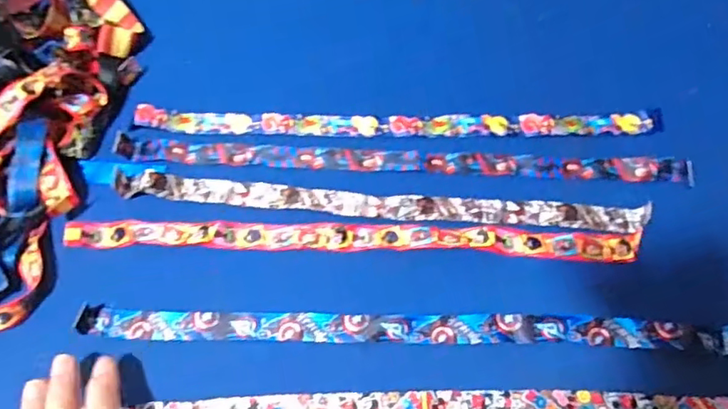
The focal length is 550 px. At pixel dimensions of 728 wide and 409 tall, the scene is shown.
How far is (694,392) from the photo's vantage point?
37.4cm

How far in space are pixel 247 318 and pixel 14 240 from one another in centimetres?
18.9

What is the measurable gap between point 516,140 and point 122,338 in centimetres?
34.1

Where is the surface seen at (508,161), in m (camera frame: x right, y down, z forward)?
(0.117, -0.035, 0.453)

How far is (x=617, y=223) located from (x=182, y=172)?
13.50 inches

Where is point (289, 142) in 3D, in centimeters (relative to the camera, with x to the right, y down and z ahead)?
(-6.3, -5.2, 46.1)

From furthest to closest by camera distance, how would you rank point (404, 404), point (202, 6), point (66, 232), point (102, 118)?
point (202, 6) → point (102, 118) → point (66, 232) → point (404, 404)

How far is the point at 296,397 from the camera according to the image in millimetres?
375

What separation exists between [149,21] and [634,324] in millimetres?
596

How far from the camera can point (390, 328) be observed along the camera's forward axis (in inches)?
15.46

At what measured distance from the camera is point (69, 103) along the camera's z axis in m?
0.444

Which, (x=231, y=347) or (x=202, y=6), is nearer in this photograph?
(x=231, y=347)

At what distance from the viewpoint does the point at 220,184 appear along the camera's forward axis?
0.443 metres

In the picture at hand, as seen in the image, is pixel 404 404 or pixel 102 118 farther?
pixel 102 118

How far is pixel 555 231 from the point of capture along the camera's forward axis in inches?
16.75

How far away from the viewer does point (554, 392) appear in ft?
1.230

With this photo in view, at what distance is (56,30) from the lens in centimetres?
47.1

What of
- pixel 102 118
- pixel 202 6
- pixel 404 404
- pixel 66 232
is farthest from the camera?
pixel 202 6

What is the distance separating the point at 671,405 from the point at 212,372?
30.8cm

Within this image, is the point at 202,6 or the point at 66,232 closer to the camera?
the point at 66,232

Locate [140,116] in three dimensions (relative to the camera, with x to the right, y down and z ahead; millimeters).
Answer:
(-188, -74, 460)

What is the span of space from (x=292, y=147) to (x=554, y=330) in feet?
0.802

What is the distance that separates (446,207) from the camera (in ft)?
1.425
